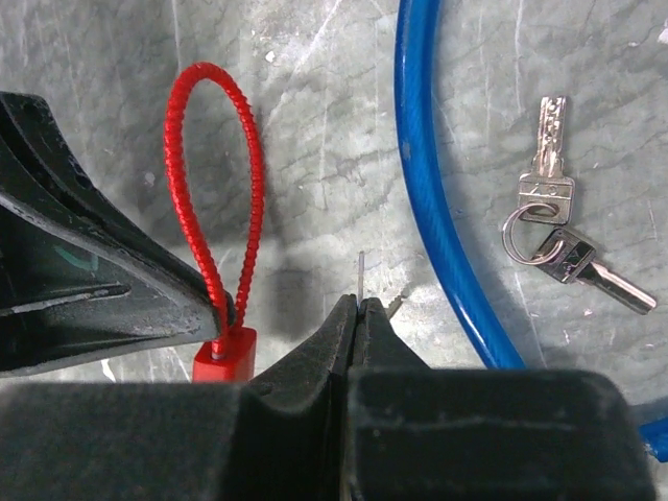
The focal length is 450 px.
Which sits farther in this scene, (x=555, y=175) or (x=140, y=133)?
(x=140, y=133)

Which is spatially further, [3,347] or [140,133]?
[140,133]

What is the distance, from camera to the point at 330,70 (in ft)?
0.557

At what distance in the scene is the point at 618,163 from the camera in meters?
0.131

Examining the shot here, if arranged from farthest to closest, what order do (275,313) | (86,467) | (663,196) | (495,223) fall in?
(275,313) → (495,223) → (663,196) → (86,467)

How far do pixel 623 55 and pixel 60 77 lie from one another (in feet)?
0.853

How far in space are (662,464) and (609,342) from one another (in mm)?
52

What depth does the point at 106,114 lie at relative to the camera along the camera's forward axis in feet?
0.786

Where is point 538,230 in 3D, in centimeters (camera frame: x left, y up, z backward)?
(-7.0, 0.7, -14.9)

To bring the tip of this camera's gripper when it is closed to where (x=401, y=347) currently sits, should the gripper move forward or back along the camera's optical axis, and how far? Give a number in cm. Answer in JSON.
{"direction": "back", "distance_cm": 5.2}

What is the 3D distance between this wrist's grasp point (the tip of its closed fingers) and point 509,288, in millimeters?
57

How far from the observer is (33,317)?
0.179 metres

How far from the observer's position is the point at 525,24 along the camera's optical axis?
13.2cm

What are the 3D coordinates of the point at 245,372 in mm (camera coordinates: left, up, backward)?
(36, -50, -191)

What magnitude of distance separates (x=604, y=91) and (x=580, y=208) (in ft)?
0.119

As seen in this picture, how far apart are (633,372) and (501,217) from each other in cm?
7.1

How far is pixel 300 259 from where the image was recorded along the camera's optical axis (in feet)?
0.679

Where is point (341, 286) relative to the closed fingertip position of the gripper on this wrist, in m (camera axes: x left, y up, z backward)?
(0.006, 0.002, -0.052)

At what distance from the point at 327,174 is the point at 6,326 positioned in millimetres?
129

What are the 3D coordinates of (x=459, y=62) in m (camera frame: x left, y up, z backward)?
(-0.042, 0.062, -0.145)

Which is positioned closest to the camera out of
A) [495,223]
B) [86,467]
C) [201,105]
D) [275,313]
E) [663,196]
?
[86,467]

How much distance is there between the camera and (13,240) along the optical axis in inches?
6.80

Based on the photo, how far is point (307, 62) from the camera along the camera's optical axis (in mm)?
173

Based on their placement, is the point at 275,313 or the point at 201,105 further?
the point at 275,313

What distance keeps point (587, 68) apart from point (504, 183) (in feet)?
0.139

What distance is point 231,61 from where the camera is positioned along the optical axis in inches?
7.51

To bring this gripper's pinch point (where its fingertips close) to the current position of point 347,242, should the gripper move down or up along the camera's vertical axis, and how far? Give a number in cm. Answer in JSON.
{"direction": "up", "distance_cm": 2.1}
